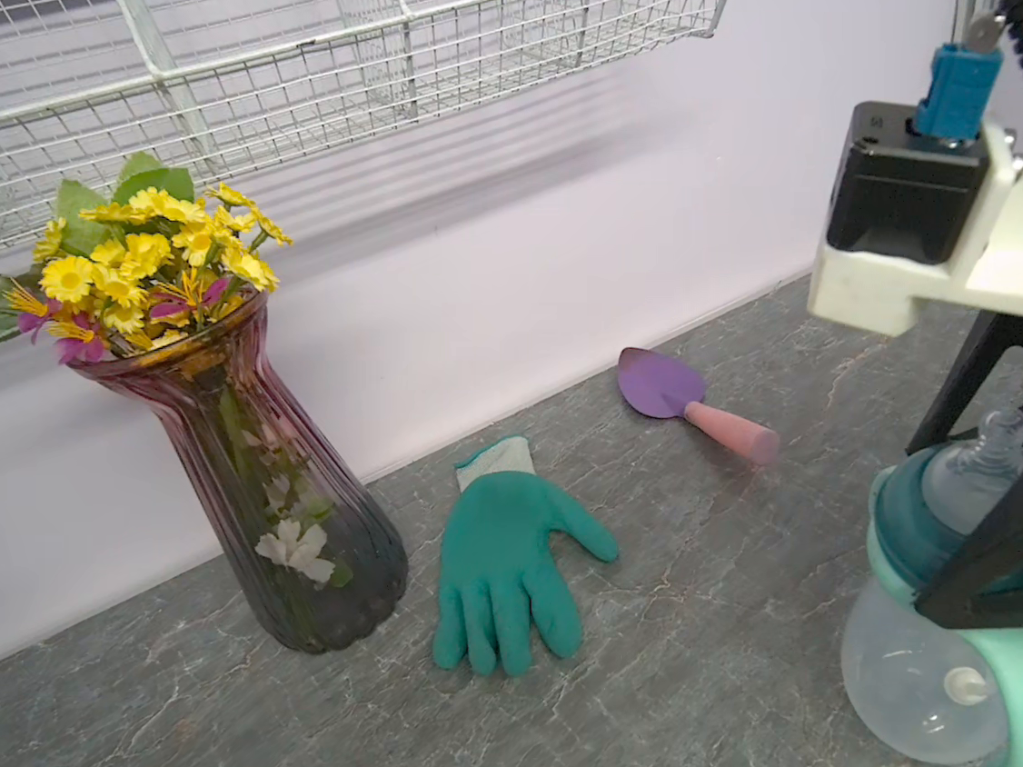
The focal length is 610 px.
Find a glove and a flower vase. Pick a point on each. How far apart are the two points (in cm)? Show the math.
Glove: pixel (505, 592), depth ≈ 40.0 cm
Flower vase: pixel (311, 543), depth ≈ 37.3 cm
Gap in the image plane ≈ 11.9 cm
Depth gap = 40.0 − 37.3 = 2.7 cm
Distance = √(gap in the image plane² + depth gap²) = √(11.9² + 2.7²) = 12.2 cm
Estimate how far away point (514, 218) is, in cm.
54.7
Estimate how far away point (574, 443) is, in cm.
53.4
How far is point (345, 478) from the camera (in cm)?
39.7
